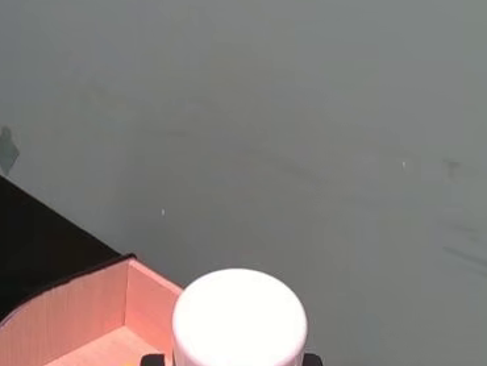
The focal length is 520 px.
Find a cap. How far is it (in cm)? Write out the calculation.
Pixel: (238, 320)
Endpoints: (174, 348), (303, 348)
Span in the image = 303 − 174 = 129 px
Actual span ≈ 3.1 cm
Depth = focal length × actual span ÷ span in the image = 520 × 3.1 ÷ 129 = 12.5 cm
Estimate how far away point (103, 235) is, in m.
0.664
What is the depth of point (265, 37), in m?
0.429
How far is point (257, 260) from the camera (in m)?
0.497
